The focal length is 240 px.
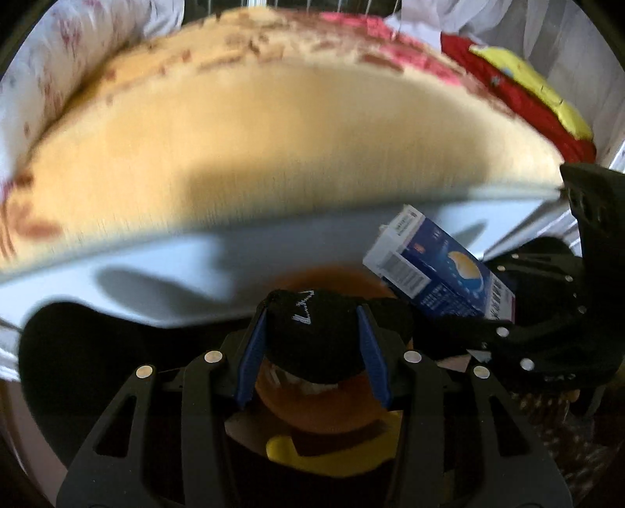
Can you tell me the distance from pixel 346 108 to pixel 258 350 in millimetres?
159

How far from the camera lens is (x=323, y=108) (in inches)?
5.62

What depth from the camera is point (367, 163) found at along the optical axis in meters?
0.154

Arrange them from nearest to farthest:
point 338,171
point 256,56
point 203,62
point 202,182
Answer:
point 202,182 → point 338,171 → point 203,62 → point 256,56

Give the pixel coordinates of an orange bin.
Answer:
(324, 406)

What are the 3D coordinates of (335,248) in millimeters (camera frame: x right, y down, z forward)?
(27, -7, 314)

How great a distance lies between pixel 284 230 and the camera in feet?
0.792

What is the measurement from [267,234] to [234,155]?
0.119m

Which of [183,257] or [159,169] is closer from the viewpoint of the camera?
[159,169]

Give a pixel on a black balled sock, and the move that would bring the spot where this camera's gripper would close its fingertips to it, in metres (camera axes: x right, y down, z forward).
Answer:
(315, 336), offset (0.000, 0.002, -0.029)

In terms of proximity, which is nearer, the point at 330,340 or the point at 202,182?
the point at 330,340

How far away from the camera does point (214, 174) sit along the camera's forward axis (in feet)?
0.423

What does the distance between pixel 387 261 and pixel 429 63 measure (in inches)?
21.12

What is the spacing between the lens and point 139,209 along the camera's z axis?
4.69 inches

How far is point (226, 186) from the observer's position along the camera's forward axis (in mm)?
134

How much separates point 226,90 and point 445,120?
0.185m

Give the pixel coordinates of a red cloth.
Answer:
[520,102]

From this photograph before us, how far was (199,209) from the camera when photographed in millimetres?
135

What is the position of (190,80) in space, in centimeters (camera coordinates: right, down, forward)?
(-11.2, -15.7, 15.4)

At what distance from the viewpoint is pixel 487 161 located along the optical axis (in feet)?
0.575
